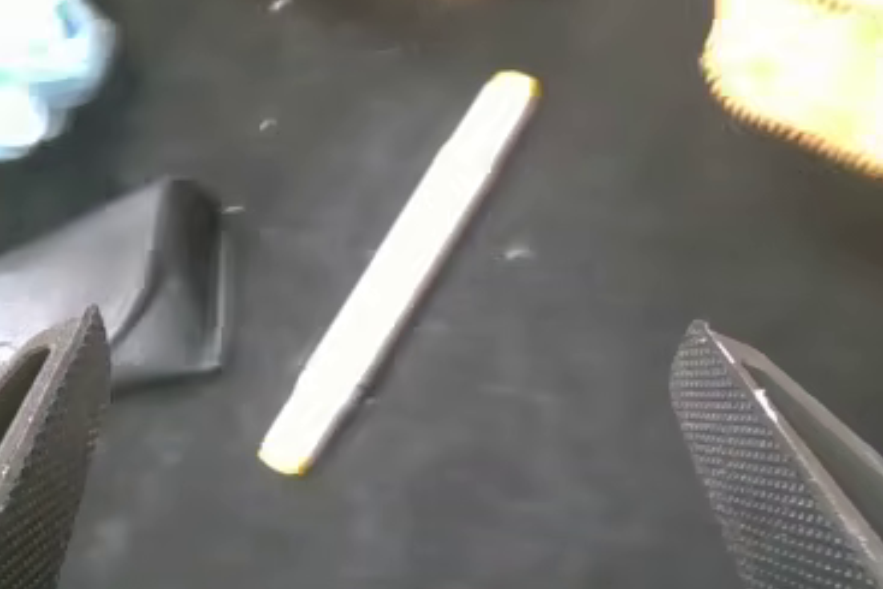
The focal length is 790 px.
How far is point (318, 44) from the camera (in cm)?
31.4
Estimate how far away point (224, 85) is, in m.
0.33
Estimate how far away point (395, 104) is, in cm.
29.2
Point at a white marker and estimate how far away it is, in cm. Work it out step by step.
Pixel: (424, 231)
Endpoints: (279, 469), (521, 76)
Apparent size = sqrt((521 - 279)^2 + (469 - 76)^2) = 462 px
Actual size ≈ 15.7 cm
Depth = focal length * actual size / apparent size = 790 * 15.7 / 462 = 26.8 cm
